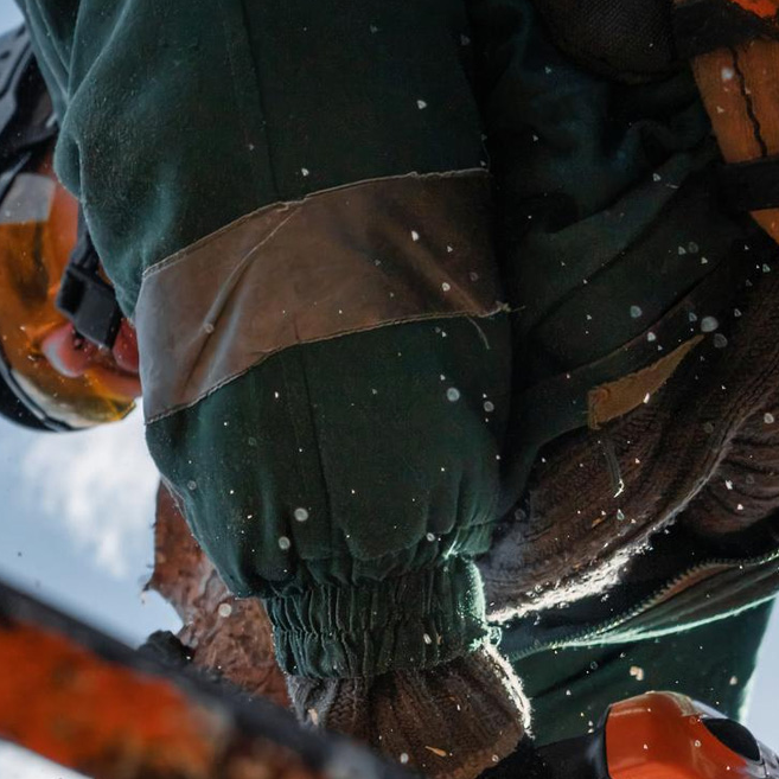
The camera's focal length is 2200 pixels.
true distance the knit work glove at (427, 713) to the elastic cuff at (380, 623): 2 inches
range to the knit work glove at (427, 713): 38 inches
